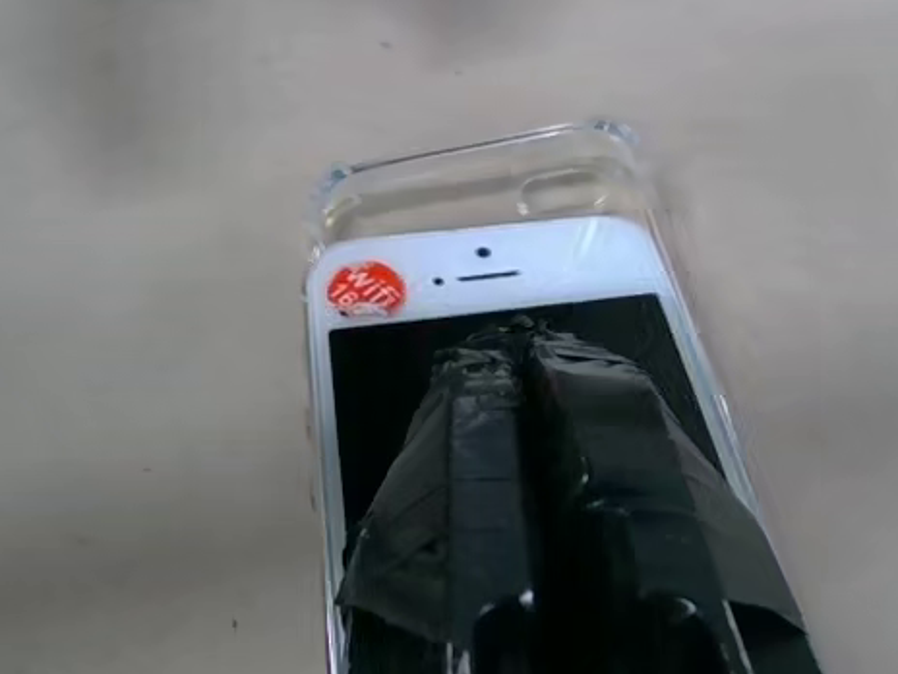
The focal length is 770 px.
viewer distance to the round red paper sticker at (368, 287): 119 mm
